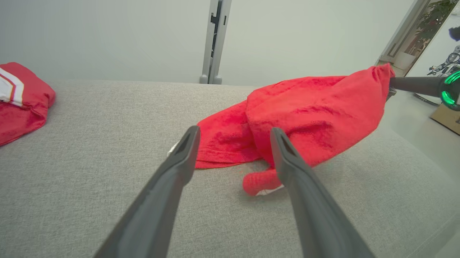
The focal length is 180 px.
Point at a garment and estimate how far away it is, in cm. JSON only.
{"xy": [325, 109], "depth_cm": 22.3}
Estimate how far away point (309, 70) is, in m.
0.993
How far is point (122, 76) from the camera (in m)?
0.723
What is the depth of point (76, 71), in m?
0.654
